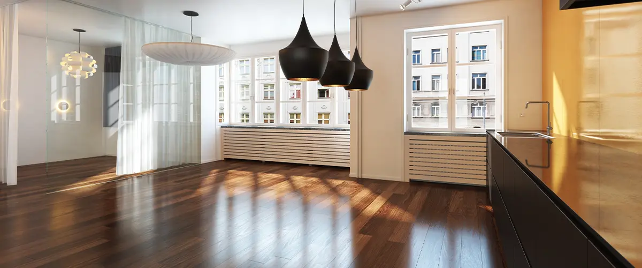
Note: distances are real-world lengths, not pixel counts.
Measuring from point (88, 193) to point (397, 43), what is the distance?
482 cm

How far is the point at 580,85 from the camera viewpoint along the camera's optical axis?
2809 mm

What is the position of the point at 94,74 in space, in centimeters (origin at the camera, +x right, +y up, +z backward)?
(-332, 88, -493)

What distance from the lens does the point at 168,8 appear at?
5094 millimetres

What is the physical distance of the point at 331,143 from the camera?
664 centimetres

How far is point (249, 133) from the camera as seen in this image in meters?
7.48

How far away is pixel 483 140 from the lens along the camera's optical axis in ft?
15.6

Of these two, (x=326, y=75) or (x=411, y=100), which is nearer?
(x=326, y=75)

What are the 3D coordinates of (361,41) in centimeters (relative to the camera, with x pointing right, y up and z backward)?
(66, 150, -545)

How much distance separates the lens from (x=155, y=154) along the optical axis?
597cm

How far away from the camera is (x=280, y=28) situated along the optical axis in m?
6.29

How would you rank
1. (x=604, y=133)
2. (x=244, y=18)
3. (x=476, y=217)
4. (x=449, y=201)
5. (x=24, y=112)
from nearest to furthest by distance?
(x=604, y=133)
(x=476, y=217)
(x=449, y=201)
(x=244, y=18)
(x=24, y=112)

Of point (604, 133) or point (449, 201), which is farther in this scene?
point (449, 201)

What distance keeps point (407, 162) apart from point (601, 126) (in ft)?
9.83

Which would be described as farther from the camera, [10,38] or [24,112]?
[24,112]

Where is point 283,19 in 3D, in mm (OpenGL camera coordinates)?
(-632, 1940, -5699)

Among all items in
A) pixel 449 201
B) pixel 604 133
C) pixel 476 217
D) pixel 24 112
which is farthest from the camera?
pixel 24 112

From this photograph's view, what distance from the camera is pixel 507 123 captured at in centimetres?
461

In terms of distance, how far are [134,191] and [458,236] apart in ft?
13.2

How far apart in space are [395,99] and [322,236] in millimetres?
3057

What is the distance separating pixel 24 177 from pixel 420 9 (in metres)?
6.89

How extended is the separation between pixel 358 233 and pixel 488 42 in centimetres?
367

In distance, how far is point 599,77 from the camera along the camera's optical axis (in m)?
2.38
